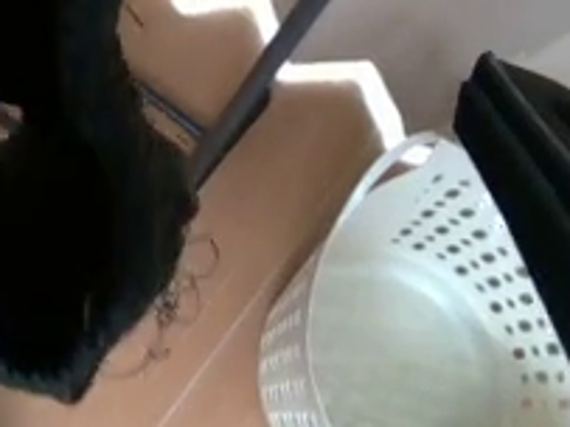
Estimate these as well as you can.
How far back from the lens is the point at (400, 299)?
141 centimetres

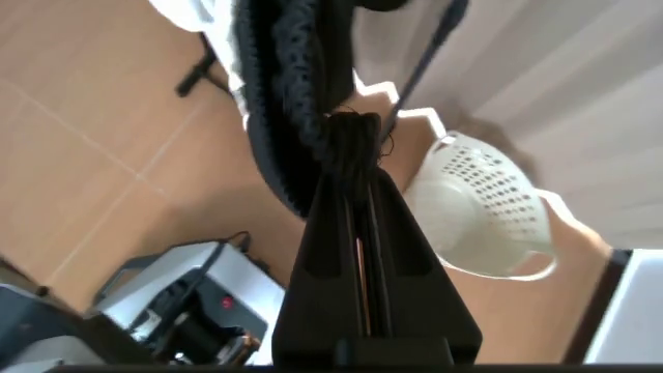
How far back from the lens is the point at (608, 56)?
75 centimetres

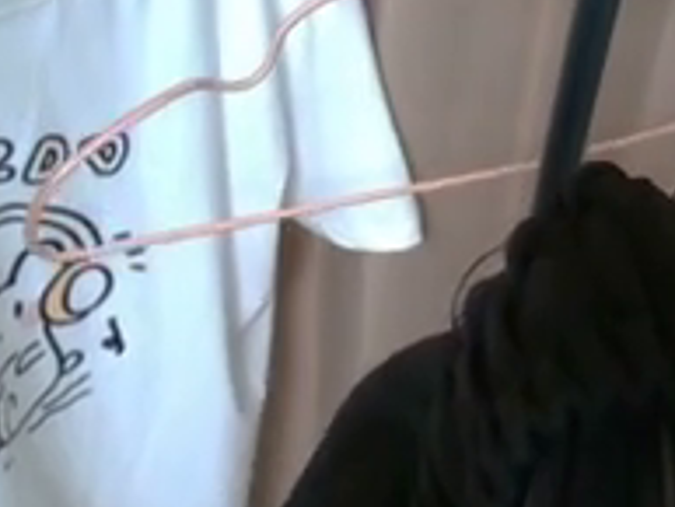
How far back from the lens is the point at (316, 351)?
110 centimetres

